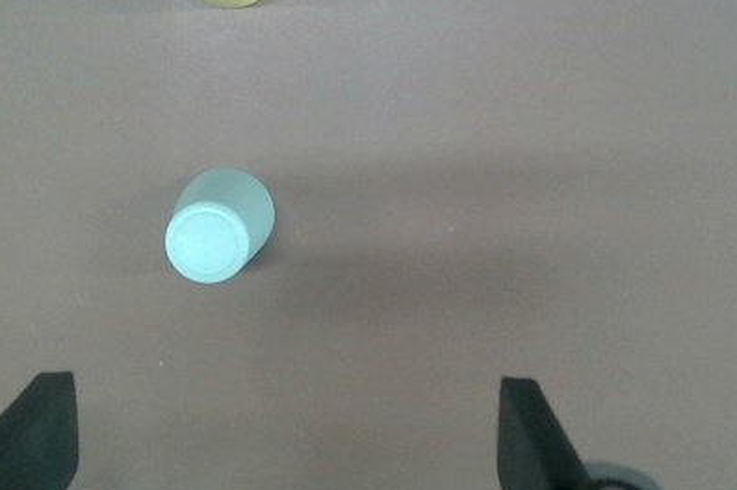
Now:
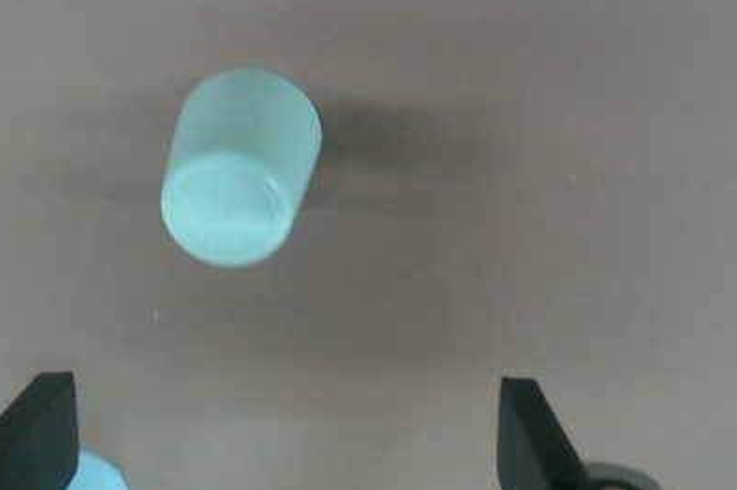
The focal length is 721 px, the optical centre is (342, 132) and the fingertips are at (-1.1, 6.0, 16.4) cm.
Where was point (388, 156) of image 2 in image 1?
[325, 224]
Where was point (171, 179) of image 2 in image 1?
[173, 224]
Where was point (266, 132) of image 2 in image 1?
[235, 195]
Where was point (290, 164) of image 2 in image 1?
[251, 216]
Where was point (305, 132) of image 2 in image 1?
[261, 201]
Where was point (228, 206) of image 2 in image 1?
[209, 238]
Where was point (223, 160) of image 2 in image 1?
[206, 207]
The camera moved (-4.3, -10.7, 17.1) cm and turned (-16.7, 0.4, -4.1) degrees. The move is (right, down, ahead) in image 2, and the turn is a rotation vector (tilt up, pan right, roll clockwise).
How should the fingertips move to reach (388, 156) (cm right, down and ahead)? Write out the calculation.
Match in image 1: (325, 224)
Lens distortion: small
With the camera's turn undone = (325, 224) rotated by (16.7, -0.4, 4.1) degrees = (321, 11)
Shift in y = 11 - 156 = -145 px
Pixels from centre = 11 - 132 = -121 px
Depth = (focal length * move down - pixels from centre * move ahead) / shift = (721 * (-10.7) - (-121) * 17.1) / (-145) = (-7714.7 - (-2069.1)) / (-145) = -5645.6 / (-145) = 38.9 cm
Right of the camera = (x - centre x) * depth / focal length = (388 - 342) * 38.9 / 721 = 2.5 cm
Down from the camera = (y - centre y) * depth / focal length = (156 - 132) * 38.9 / 721 = 1.3 cm
Offset = (right, down, depth) - fingertips = (2.5, 1.3, 38.9) - (-1.1, 6.0, 16.4) = (3.6, -4.7, 22.5) cm
If I closed now, would that point be between the fingertips? no
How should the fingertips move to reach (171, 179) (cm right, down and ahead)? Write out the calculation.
Match in image 1: (173, 224)
Lens distortion: small
With the camera's turn undone = (173, 224) rotated by (16.7, -0.4, 4.1) degrees = (168, 0)
Shift in y = 0 - 179 = -179 px
Pixels from centre = 0 - 132 = -132 px
Depth = (focal length * move down - pixels from centre * move ahead) / shift = (721 * (-10.7) - (-132) * 17.1) / (-179) = (-7714.7 - (-2257.2)) / (-179) = -5457.5 / (-179) = 30.5 cm
Right of the camera = (x - centre x) * depth / focal length = (171 - 342) * 30.5 / 721 = -7.2 cm
Down from the camera = (y - centre y) * depth / focal length = (179 - 132) * 30.5 / 721 = 2.0 cm
Offset = (right, down, depth) - fingertips = (-7.2, 2.0, 30.5) - (-1.1, 6.0, 16.4) = (-6.1, -4.0, 14.1) cm
If I closed now, would that point be between the fingertips? no
